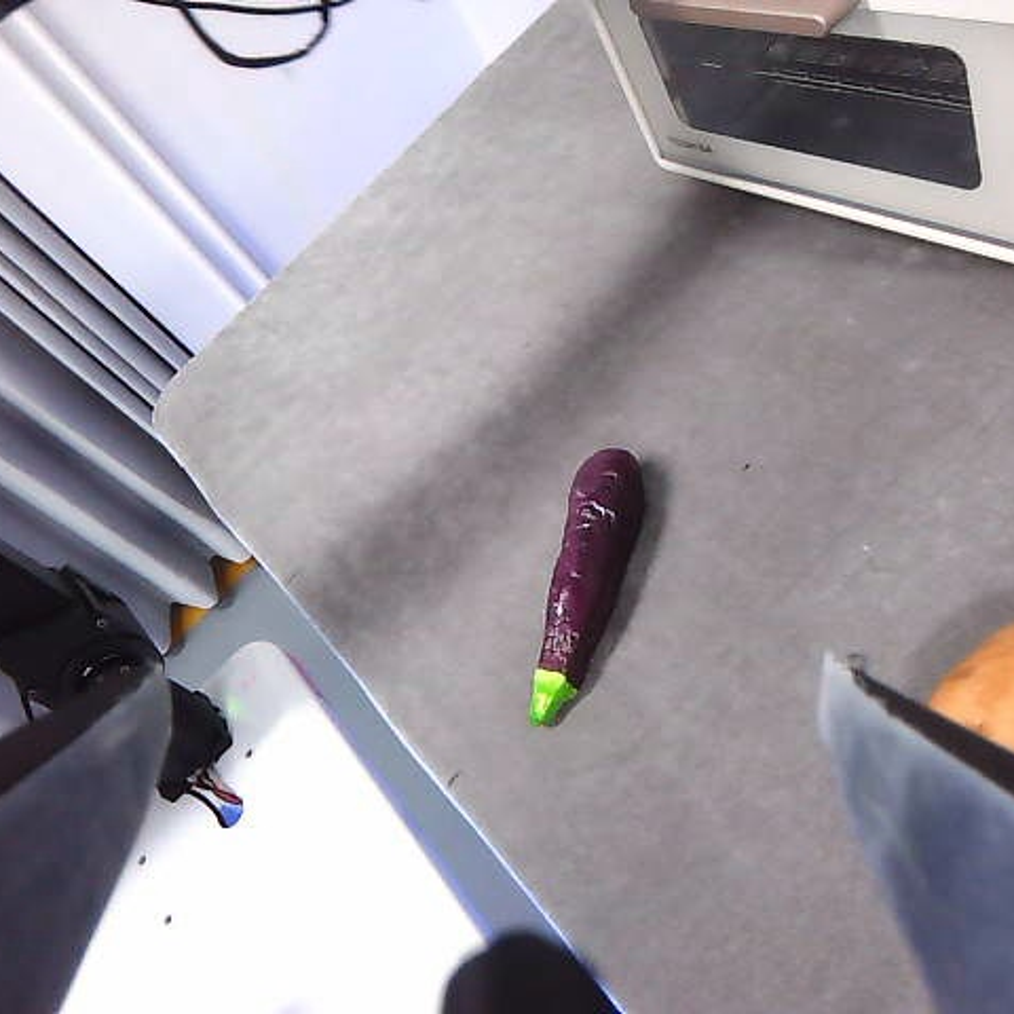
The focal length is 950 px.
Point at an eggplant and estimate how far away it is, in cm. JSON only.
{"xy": [603, 527], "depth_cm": 54.4}
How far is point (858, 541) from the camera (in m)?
0.50
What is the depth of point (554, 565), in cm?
59.0
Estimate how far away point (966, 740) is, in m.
0.11
